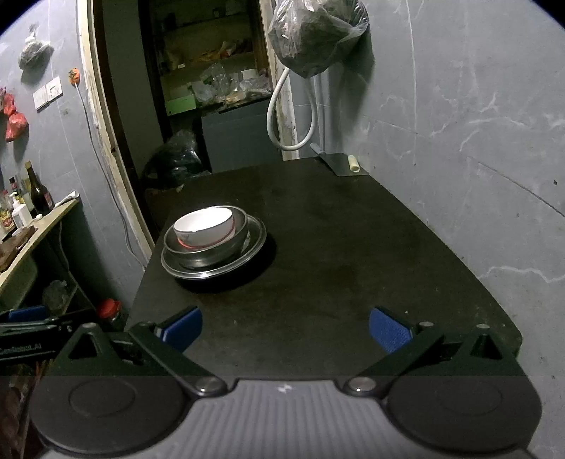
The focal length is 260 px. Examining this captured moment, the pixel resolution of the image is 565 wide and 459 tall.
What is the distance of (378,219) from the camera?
1.458 ft

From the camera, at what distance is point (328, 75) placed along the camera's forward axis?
69.8 centimetres

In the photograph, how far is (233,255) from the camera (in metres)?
0.354

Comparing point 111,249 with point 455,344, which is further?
point 111,249

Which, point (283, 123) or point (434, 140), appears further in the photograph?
point (283, 123)

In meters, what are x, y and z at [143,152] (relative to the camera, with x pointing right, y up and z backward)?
(-1.163, 0.755, -1.785)

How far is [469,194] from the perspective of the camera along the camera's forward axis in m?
0.292

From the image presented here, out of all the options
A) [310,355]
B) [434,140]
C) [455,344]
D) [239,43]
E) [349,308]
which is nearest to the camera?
[455,344]

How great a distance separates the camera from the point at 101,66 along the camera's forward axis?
67.5cm

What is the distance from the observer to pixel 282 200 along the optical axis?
1.785ft

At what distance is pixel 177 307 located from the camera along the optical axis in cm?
32.5

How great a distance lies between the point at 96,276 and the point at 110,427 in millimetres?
1486

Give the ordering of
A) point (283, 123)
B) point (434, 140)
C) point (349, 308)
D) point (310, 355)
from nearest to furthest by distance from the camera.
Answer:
point (310, 355) → point (349, 308) → point (434, 140) → point (283, 123)

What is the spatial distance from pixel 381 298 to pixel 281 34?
604 millimetres

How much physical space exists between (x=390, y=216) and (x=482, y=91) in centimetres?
28.0

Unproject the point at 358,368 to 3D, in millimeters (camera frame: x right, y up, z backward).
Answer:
(71, -122, -230)

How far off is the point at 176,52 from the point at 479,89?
2.300 m

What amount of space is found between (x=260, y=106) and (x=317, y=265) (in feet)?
3.835

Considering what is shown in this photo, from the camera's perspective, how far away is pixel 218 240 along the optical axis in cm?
34.7

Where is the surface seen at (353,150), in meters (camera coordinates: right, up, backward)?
(0.187, 0.268, -0.683)

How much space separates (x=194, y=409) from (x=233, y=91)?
165.3cm

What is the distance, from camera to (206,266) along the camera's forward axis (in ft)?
1.114
